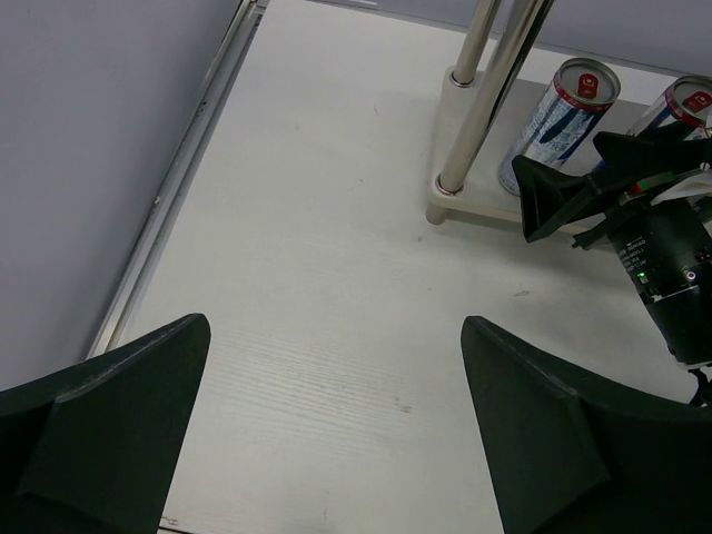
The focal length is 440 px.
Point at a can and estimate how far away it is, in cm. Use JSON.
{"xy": [584, 88], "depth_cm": 33.9}
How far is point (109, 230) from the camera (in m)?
0.46
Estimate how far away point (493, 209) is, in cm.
44.8
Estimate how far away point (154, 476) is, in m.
0.11
